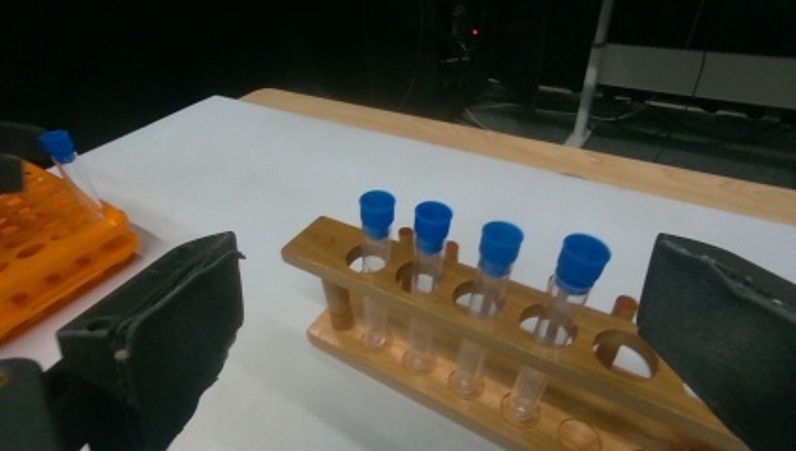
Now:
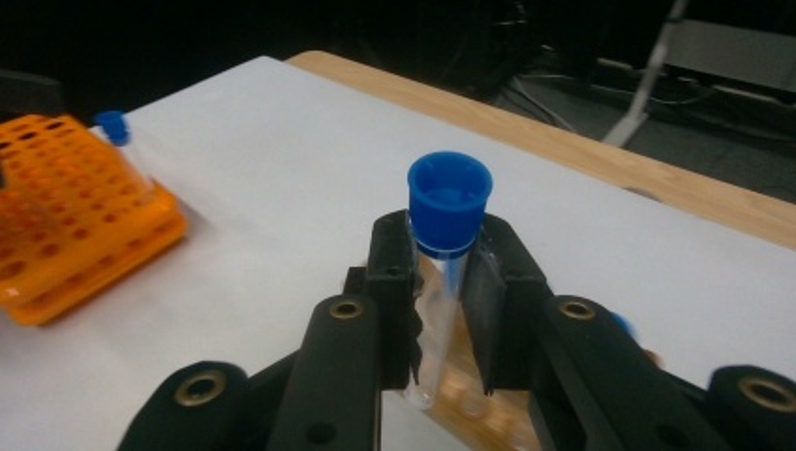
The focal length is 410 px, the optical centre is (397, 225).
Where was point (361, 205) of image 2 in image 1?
[310, 210]
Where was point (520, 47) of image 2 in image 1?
[468, 82]
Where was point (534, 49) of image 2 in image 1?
[481, 83]
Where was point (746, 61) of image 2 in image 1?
[666, 75]
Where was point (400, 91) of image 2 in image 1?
[347, 114]
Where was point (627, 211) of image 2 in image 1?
[557, 189]
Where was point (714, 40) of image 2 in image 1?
[636, 59]
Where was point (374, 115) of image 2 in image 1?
[321, 135]
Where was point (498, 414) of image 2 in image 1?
[442, 366]
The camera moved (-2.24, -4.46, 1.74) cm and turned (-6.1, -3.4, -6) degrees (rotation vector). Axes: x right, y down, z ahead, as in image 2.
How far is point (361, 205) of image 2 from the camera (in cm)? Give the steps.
Same point in image 1: (310, 210)
Lens distortion: small
With the camera's turn undone = (310, 210) rotated by (6.1, 3.4, 6) degrees = (339, 159)
Shift in y = 159 − 205 = -46 px
Pixels from centre = 159 − 225 = -66 px
Depth = (focal length × move down − pixels from centre × move ahead) / shift = (410 × (-4.46) − (-66) × 1.74) / (-46) = (-1828.6 − (-114.84)) / (-46) = -1713.76 / (-46) = 37.3 cm
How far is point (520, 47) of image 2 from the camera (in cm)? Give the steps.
Same point in image 1: (468, 82)
Lens distortion: small
With the camera's turn undone = (468, 82) rotated by (6.1, 3.4, 6) degrees = (515, 39)
Shift in y = 39 − 47 = -8 px, too small to triangulate
Estimated depth ≈ 189.1 cm
